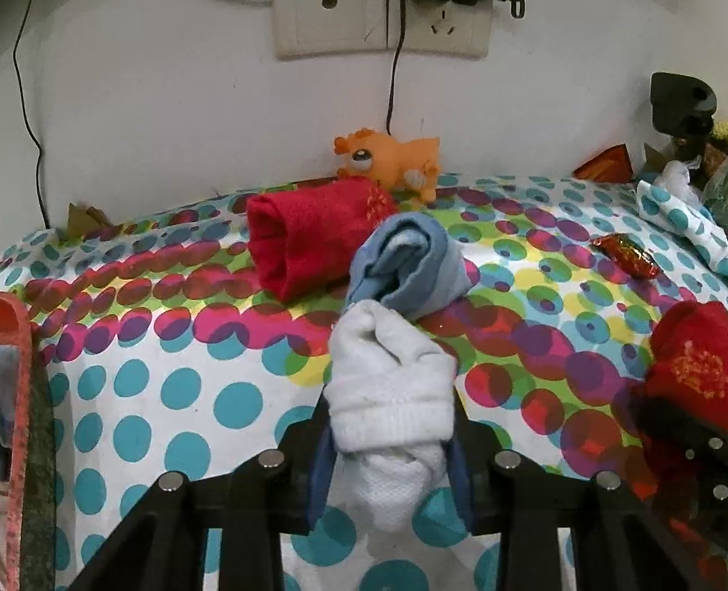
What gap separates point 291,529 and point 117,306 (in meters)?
0.20

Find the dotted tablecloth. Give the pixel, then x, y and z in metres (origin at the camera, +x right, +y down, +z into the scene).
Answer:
(183,397), at (-0.088, 0.048, 0.143)

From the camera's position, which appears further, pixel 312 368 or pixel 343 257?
pixel 343 257

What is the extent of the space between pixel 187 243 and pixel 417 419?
0.22 metres

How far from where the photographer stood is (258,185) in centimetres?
28.2

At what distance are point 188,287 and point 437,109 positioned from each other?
0.23m

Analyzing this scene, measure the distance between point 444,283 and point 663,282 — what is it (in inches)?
7.55

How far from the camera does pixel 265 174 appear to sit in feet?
0.91

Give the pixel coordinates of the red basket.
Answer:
(25, 363)

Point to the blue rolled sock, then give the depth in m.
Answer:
(406, 269), 0.139 m

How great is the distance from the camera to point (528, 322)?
6.66 inches

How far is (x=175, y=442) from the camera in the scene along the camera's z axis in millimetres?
126

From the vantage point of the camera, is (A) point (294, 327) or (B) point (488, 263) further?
(B) point (488, 263)

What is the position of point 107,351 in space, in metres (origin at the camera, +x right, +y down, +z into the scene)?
(-0.156, 0.032, 0.162)

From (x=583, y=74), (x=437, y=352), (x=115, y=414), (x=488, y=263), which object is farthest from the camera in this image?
(x=583, y=74)

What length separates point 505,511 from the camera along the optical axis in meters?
0.06

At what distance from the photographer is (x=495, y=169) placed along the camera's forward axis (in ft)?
0.98

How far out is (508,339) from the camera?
0.16 metres

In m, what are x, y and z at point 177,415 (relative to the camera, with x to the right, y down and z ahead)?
(-0.089, 0.055, 0.136)

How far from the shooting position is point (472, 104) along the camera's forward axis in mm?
250
